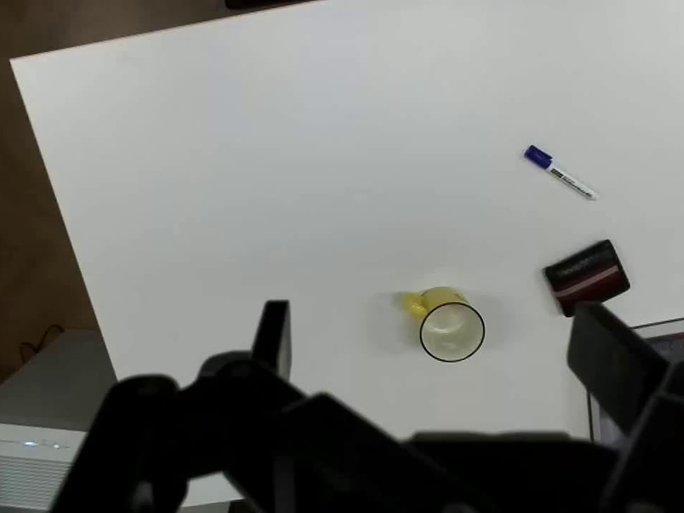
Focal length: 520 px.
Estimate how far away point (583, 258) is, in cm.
80.5
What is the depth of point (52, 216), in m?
1.713
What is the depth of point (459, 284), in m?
0.836
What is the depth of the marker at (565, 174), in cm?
80.5
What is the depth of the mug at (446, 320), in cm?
79.4
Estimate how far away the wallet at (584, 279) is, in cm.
77.0
